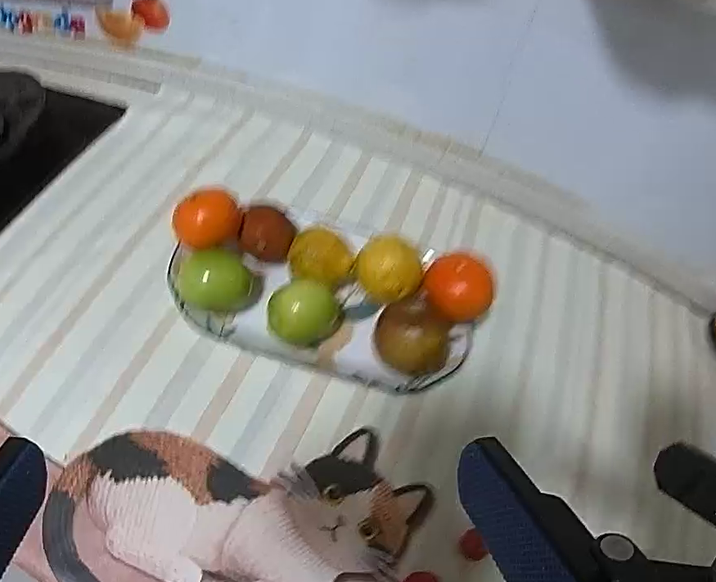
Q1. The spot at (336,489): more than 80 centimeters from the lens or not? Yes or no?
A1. No

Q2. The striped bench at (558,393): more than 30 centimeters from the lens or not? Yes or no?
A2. Yes

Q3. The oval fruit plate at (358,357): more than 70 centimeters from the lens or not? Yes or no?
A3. No

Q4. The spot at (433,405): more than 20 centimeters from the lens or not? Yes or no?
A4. Yes

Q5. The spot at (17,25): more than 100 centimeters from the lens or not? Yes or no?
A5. No

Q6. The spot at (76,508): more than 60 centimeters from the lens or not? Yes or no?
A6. No

